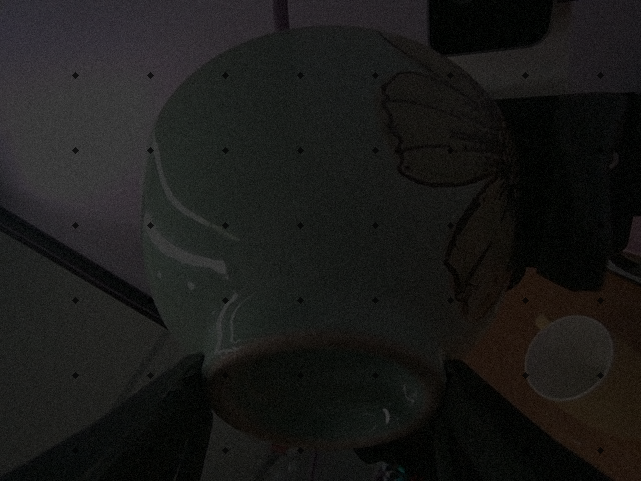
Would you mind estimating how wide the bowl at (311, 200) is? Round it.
10 centimetres
